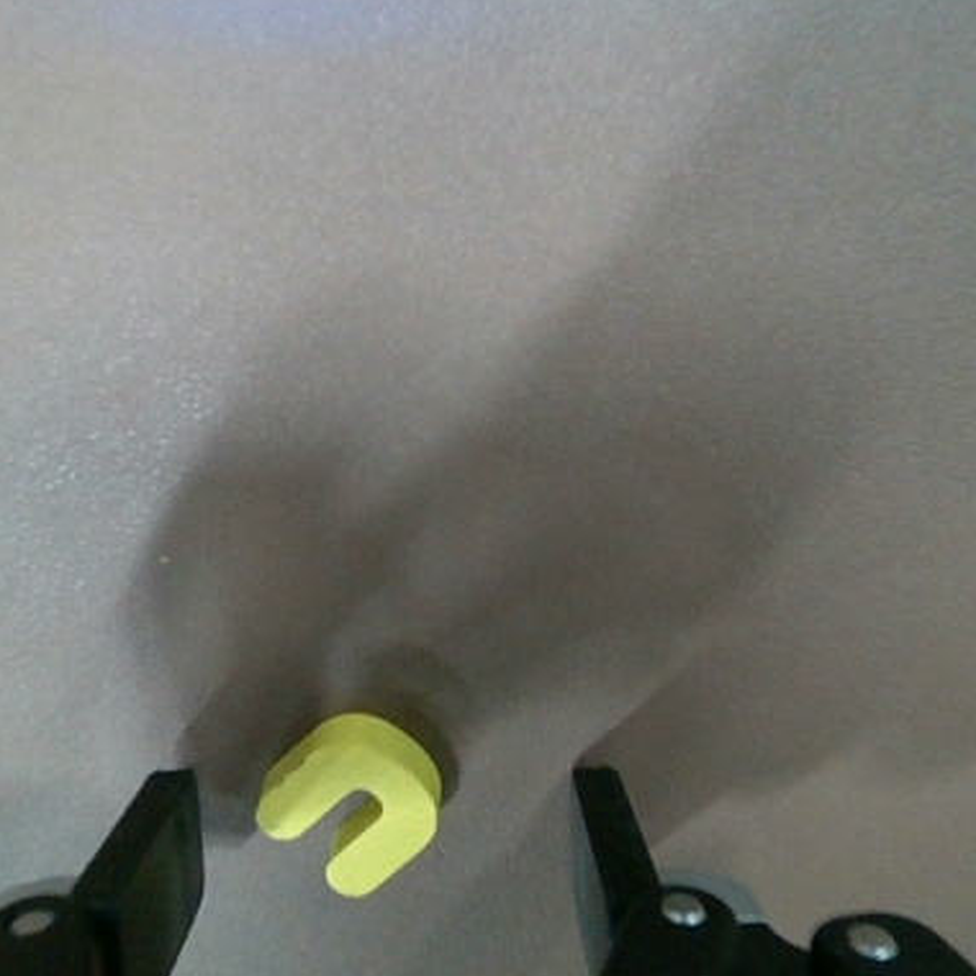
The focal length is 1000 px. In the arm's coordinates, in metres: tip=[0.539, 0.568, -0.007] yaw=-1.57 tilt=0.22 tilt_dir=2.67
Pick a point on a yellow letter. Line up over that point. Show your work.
Yellow letter: at (350, 797)
Going straight down, the gripper lands at: (384, 807)
Gap right in the picture ≈ -0.005 m
Gap up in the picture ≈ 0.006 m
Picture right, in the arm's axes = (cos(yaw), sin(yaw)) = (cos(-1.57), sin(-1.57)) = (0.001, -1.000)
Picture up, in the arm's axes = (-sin(yaw), cos(yaw)) = (1.000, 0.001)
Move = gap right × picture right + gap up × picture up = -0.005 × (0.001, -1.000) + 0.006 × (1.000, 0.001) = (0.006, 0.005) m
Target = tip + move = (0.539, 0.568) + (0.006, 0.005) = (0.545, 0.573) m
Distance to move = √(0.006² + 0.005²) = 0.008 m
Lined up before the move (within 0.02 m)? 0.008 < 0.02, so yes
